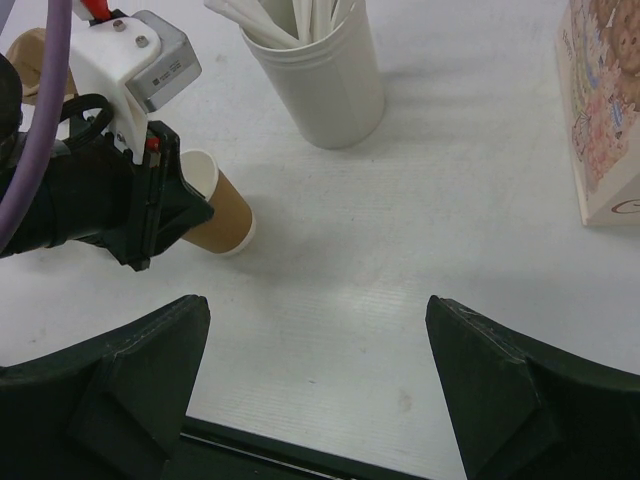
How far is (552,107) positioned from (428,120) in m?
0.118

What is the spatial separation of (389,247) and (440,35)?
0.839ft

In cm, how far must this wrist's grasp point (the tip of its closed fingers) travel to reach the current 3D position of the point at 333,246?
25.6

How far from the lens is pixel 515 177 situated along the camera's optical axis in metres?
0.372

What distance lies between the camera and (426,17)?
1.499 feet

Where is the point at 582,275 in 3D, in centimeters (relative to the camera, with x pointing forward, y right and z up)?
(33.2, 22.5, -3.1)

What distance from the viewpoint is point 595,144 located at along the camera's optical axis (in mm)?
308

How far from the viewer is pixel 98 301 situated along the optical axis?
1.540 feet

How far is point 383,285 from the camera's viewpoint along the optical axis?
37.8 centimetres

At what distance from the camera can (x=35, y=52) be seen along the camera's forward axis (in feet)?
1.859

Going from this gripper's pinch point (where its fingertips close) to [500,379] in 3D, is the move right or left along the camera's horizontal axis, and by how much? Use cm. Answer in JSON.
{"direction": "right", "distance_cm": 4.5}

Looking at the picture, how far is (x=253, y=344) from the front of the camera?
1.305ft

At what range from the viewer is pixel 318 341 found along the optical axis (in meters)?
0.380

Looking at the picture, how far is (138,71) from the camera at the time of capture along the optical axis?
197mm

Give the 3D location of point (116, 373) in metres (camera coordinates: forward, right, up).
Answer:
(0.083, -0.043, -0.029)

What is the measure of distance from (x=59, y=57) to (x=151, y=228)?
12.3cm

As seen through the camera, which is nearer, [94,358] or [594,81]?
[94,358]

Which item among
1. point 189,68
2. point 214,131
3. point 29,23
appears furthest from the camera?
point 29,23

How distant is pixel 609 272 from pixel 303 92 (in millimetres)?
303

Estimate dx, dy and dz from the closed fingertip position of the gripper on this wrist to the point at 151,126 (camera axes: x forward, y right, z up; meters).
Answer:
(0.086, -0.097, 0.086)

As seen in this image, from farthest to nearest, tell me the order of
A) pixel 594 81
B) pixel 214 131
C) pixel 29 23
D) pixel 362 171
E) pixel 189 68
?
pixel 29 23 → pixel 214 131 → pixel 362 171 → pixel 594 81 → pixel 189 68

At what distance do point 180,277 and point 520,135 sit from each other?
0.388 metres

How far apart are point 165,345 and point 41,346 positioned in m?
0.479

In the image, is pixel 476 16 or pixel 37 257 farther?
pixel 37 257

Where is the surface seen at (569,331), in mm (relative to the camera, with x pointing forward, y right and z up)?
(323, 208, -77)

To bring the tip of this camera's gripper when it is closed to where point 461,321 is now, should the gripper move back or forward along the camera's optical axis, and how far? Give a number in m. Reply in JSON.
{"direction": "back", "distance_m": 0.033}

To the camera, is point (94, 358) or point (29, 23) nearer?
point (94, 358)
